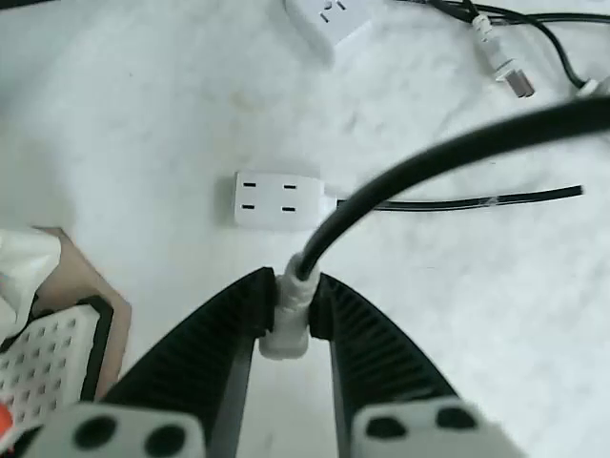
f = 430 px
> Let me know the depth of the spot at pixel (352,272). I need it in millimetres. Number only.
241
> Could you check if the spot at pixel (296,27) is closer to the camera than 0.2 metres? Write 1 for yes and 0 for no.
0
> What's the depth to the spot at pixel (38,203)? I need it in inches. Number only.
10.4
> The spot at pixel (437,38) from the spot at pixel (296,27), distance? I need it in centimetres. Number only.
8.6
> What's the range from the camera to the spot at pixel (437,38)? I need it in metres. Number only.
0.260
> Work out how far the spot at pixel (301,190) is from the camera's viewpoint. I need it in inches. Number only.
9.6
